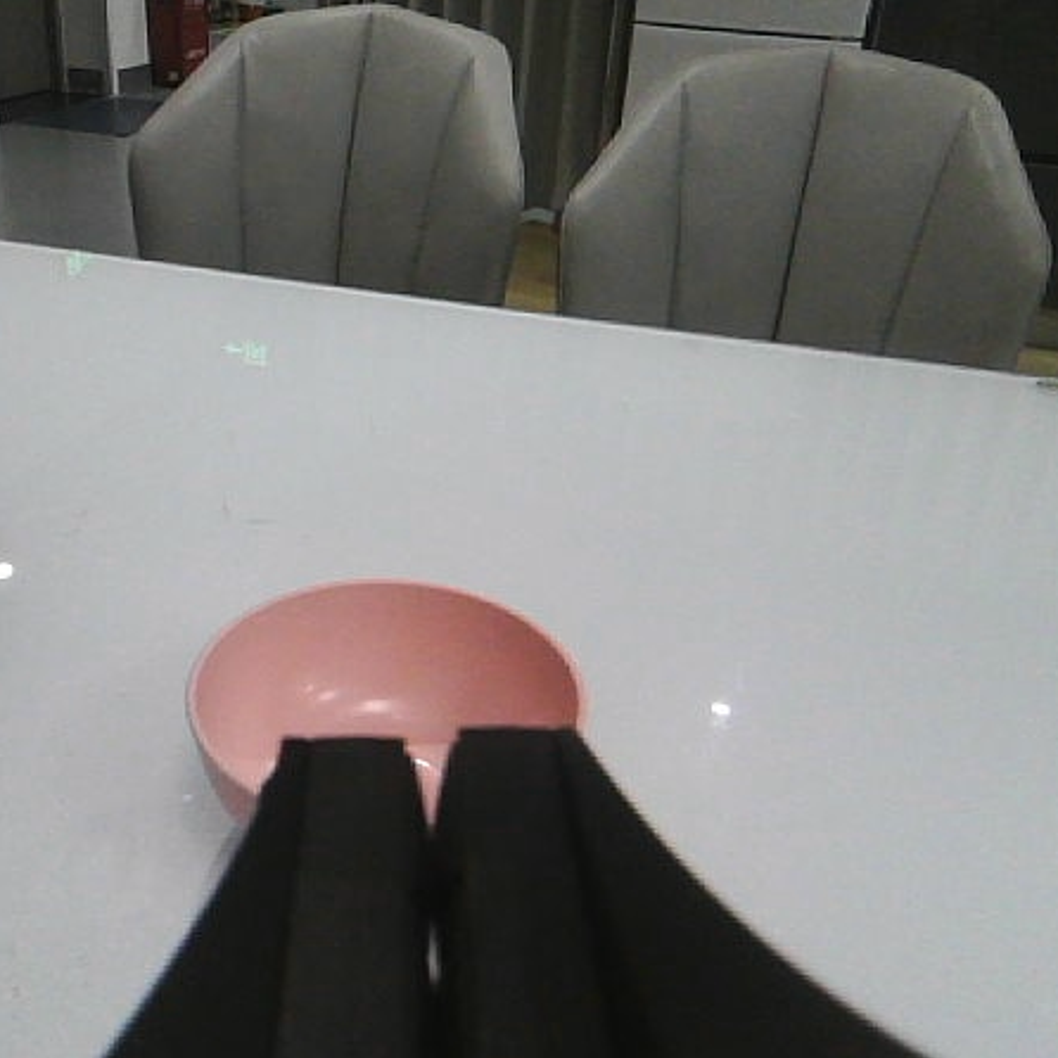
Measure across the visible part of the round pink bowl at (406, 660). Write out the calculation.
Actual size ≈ 13.4 cm
Opposite edges: (188, 702), (582, 692)
Apparent size = √((582 − 188)² + (702 − 692)²) = 394 px
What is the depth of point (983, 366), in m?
1.094
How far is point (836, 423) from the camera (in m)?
0.746
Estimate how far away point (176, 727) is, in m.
0.460
